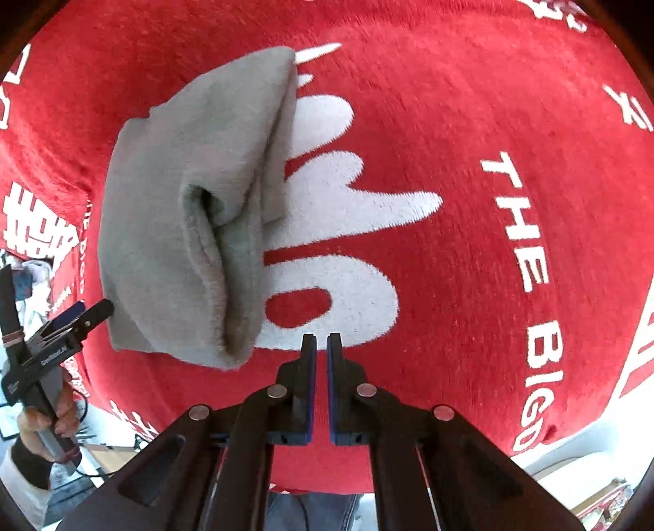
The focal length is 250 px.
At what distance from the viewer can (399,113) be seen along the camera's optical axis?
149mm

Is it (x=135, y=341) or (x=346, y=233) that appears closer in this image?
(x=346, y=233)

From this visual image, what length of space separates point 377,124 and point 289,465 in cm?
28.6

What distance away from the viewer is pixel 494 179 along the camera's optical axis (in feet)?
0.43

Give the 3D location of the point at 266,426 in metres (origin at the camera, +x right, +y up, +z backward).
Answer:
(-0.016, -0.043, -0.063)

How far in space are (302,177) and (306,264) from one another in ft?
0.20

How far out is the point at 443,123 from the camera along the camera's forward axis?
140 millimetres

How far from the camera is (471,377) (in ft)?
0.43

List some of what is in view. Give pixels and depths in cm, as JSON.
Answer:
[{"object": "garment", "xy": [196, 204], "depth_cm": 13.7}, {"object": "red cloth", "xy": [491, 204], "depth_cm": 13.4}]

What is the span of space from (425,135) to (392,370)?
0.16 m

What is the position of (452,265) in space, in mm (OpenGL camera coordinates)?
(78, 8, -136)

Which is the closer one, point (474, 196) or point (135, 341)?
point (474, 196)

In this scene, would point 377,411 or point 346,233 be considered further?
point 346,233

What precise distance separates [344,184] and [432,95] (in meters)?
0.11

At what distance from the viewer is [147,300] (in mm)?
173

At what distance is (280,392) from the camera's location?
0.255ft

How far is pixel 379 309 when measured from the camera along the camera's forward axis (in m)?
0.14

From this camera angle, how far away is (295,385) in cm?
8.2
